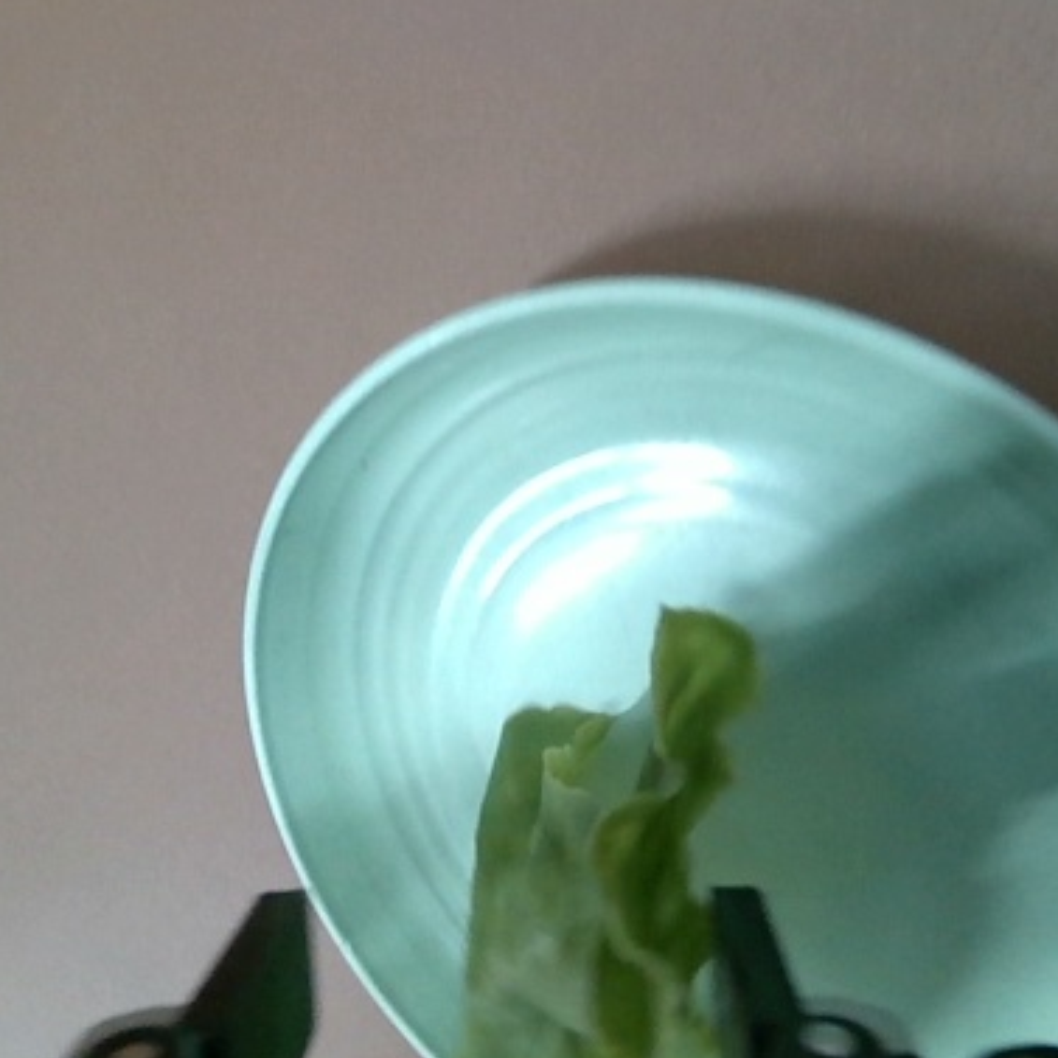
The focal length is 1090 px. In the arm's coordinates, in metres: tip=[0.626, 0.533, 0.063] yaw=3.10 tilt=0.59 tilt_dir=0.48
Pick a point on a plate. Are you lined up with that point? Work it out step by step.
Plate: pixel (1028, 702)
Going straight down, the gripper lands at: (510, 932)
Error right in the image ≈ 0.061 m
Error up in the image ≈ 0.029 m
Image right, in the arm's axes = (cos(yaw), sin(yaw)) = (cos(3.10), sin(3.10)) = (-0.999, 0.042)
Image up, in the arm's axes = (-sin(yaw), cos(yaw)) = (-0.042, -0.999)
Move = error right × image right + error up × image up = 0.061 × (-0.999, 0.042) + 0.029 × (-0.042, -0.999) = (-0.062, -0.026) m
Goal = tip + move = (0.626, 0.533) + (-0.062, -0.026) = (0.564, 0.507) m
Distance to move = √((-0.062)² + (-0.026)²) = 0.067 m
Lined up (within 0.02 m)? 0.067 ≥ 0.02, so no
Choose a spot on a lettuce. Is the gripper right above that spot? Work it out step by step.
Lettuce: pixel (601, 955)
Going straight down, the gripper lands at: (510, 932)
Error right in the image ≈ 0.016 m
Error up in the image ≈ 0.003 m
Image right, in the arm's axes = (cos(yaw), sin(yaw)) = (cos(3.10), sin(3.10)) = (-0.999, 0.042)
Image up, in the arm's axes = (-sin(yaw), cos(yaw)) = (-0.042, -0.999)
Move = error right × image right + error up × image up = 0.016 × (-0.999, 0.042) + 0.003 × (-0.042, -0.999) = (-0.016, -0.002) m
Goal = tip + move = (0.626, 0.533) + (-0.016, -0.002) = (0.610, 0.531) m
Distance to move = √((-0.016)² + (-0.002)²) = 0.016 m
Lined up (within 0.02 m)? 0.016 < 0.02, so yes
